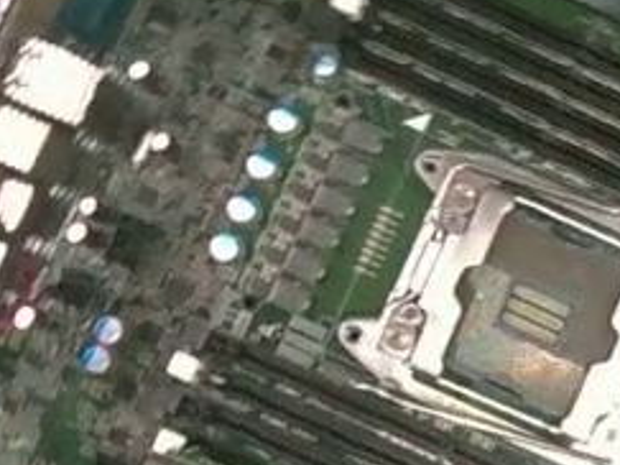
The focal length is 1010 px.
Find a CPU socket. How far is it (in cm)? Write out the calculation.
Pixel: (542, 302)
Edge pixels: (483, 430), (584, 195)
Size in the image = √((584 − 483)² + (430 − 195)²) = 256 px
True size ≈ 7.7 cm
Distance from the camera = focal length × true size / size in the image = 1010 × 7.7 / 256 = 30.4 cm
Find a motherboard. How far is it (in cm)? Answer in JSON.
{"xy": [463, 323], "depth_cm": 30.3}
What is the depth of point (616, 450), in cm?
30.4
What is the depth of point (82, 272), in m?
0.30
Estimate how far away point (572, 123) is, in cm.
30.4
